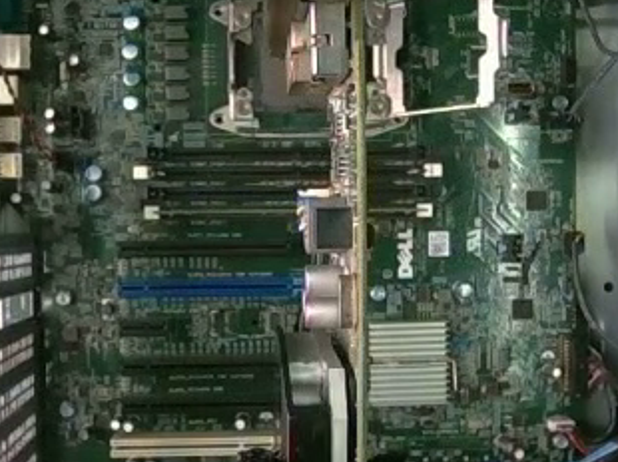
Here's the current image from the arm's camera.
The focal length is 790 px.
(1) how far is pixel (439, 212) from pixel (42, 42) in real life
[A] 11.1cm
[B] 22.5cm
Solution: B
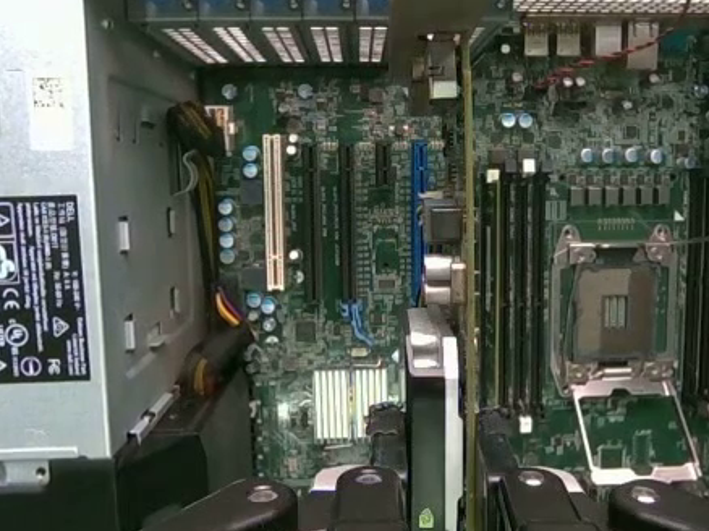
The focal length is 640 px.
(2) how far is pixel (363, 403) from pixel (72, 60) in real life
[A] 24.2cm
[B] 49.7cm
[C] 5.7cm
[D] 11.7cm
Solution: A
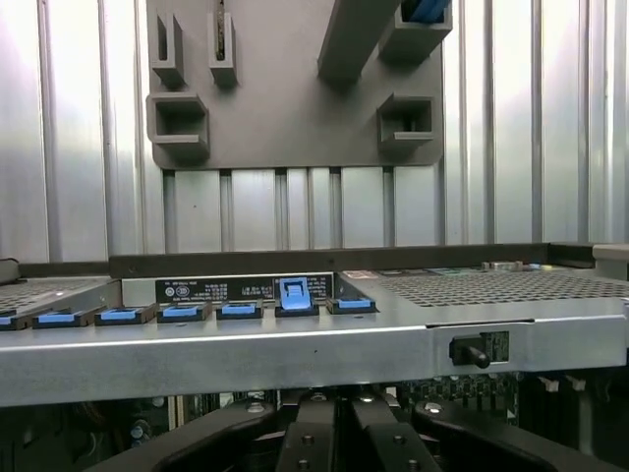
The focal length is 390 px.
(3) how far is pixel (455, 123) from pixel (238, 101) in real life
[A] 28.1cm
[B] 9.5cm
[C] 16.3cm
[D] 5.5cm
Solution: C
